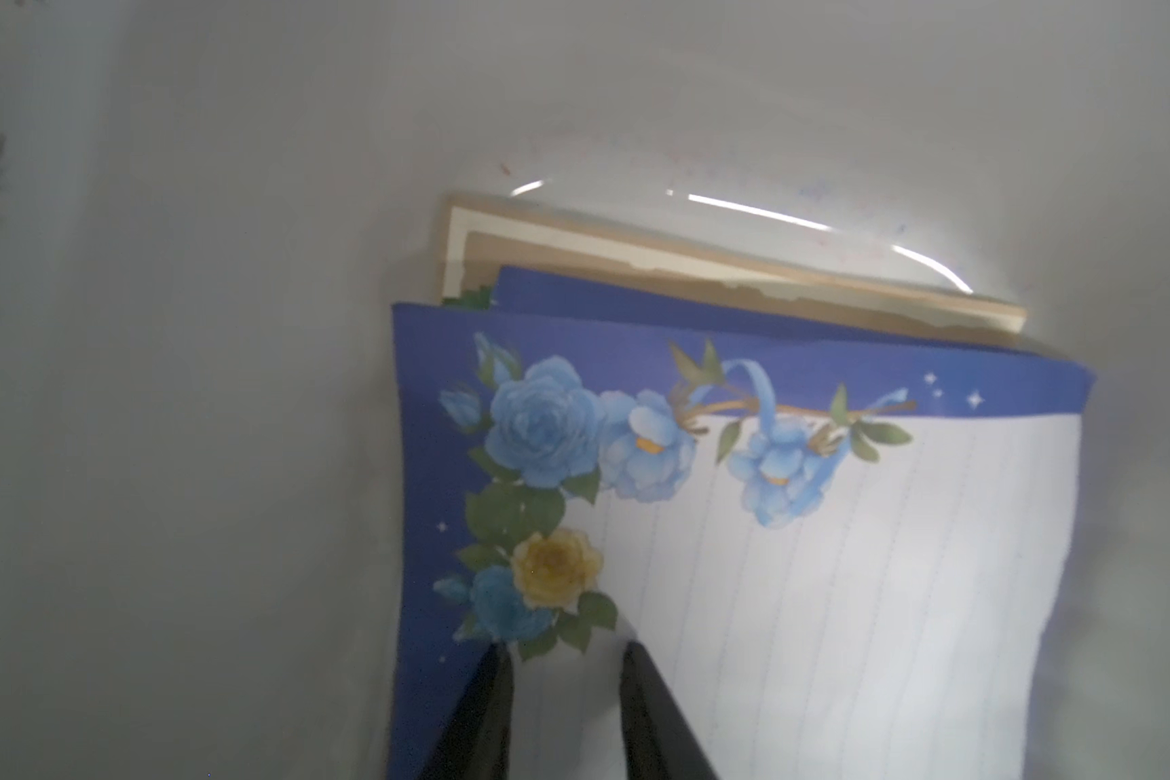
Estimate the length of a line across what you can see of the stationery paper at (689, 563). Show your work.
Actual span: about 13.6 cm
Edges: (405, 558), (1060, 570)
Span in the image = sqrt((1060 - 405)^2 + (570 - 558)^2) = 655 px
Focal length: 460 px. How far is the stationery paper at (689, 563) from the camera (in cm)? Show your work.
Depth = focal length * actual span / span in the image = 460 * 13.6 / 655 = 9.6 cm
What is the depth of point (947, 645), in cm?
9.5
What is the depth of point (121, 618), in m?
0.09
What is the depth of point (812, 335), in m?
0.09
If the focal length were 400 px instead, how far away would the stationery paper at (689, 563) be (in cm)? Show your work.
Depth = focal length * actual span / span in the image = 400 * 13.6 / 655 = 8.3 cm
